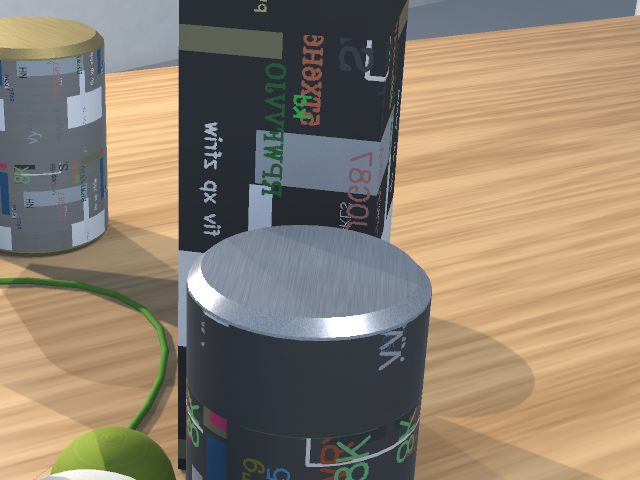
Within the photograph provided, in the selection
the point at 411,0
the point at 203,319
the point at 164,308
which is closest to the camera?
the point at 203,319

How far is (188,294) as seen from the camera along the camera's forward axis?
1.155ft

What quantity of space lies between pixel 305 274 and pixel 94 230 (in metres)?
0.296

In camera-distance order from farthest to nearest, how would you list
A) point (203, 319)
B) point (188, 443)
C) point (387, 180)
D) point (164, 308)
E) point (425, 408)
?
point (164, 308) → point (425, 408) → point (387, 180) → point (188, 443) → point (203, 319)

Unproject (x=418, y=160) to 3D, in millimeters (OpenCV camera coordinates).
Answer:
(65, -52, 782)

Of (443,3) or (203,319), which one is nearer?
(203,319)

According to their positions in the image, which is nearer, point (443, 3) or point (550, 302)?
point (550, 302)

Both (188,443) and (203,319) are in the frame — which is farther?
(188,443)

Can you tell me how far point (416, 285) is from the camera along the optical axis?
0.351 m

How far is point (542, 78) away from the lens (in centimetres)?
98.3

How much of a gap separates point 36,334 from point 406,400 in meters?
0.243

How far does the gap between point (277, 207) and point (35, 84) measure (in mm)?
224

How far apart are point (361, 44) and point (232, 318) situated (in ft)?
0.328

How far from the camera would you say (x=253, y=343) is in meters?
0.331

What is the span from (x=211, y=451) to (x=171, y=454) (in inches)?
4.22

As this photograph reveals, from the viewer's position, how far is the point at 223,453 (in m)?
0.352

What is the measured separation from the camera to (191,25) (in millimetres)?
380

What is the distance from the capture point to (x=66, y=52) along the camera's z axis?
0.579 metres

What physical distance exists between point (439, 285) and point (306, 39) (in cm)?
25.7

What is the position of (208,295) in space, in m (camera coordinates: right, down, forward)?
(-0.032, 0.016, 0.342)

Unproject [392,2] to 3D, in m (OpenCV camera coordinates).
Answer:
(0.023, -0.074, 0.373)

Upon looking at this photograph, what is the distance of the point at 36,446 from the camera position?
18.05 inches

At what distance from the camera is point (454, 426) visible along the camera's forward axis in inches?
19.15
